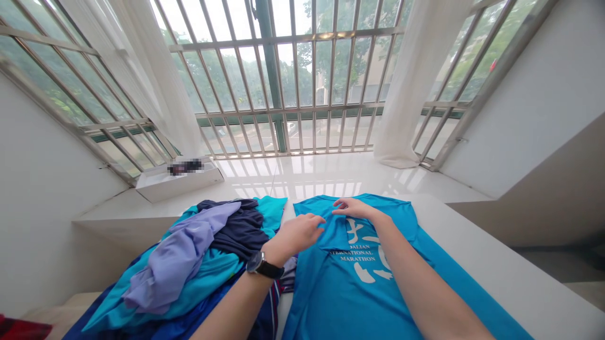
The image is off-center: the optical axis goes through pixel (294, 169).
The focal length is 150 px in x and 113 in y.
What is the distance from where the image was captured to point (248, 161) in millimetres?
1260

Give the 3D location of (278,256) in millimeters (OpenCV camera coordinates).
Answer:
(-27, 191, 243)

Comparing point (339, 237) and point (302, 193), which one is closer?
point (339, 237)

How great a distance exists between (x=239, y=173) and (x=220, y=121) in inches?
23.86

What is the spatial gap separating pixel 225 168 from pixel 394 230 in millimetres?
1307

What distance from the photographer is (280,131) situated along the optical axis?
1096mm

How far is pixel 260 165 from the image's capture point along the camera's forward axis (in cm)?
127.7

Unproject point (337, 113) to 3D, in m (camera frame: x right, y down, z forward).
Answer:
(0.285, -0.491, 0.968)

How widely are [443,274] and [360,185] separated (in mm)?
1148

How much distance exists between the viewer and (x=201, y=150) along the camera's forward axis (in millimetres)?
1085

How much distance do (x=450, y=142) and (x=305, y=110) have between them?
0.791m

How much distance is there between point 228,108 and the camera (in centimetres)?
93.9

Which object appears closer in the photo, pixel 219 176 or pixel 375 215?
pixel 375 215

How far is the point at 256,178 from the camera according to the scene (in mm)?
1437

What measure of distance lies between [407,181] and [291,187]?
0.963m

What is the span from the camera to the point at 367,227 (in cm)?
42.0

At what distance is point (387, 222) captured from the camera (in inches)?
13.07

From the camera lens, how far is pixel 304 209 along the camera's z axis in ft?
1.657

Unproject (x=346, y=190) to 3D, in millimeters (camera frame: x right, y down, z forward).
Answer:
(535, 292, 1503)

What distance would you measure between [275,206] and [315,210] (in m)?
0.140

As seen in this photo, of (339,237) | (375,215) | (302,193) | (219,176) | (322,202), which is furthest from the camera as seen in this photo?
(302,193)

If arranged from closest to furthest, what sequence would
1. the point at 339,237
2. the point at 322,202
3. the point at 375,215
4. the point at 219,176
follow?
the point at 375,215, the point at 339,237, the point at 322,202, the point at 219,176

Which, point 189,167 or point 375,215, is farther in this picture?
point 189,167
